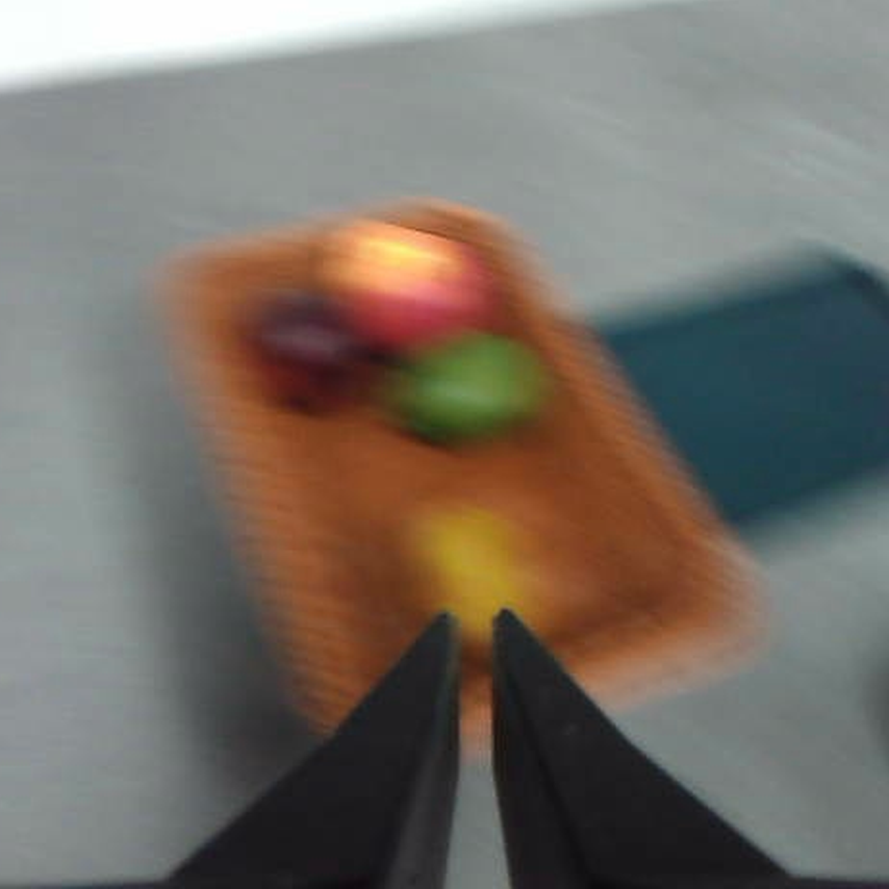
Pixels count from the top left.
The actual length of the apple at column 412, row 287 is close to 0.102 m.
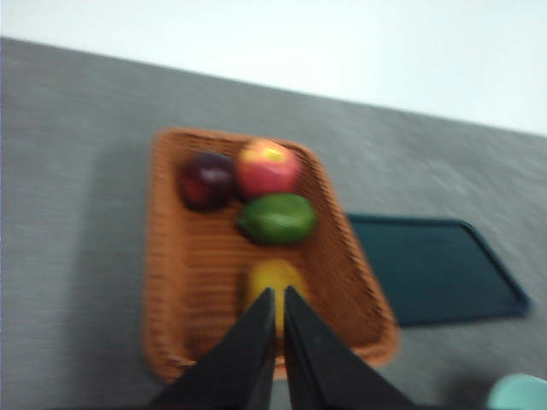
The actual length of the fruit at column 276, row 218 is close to 0.082 m.
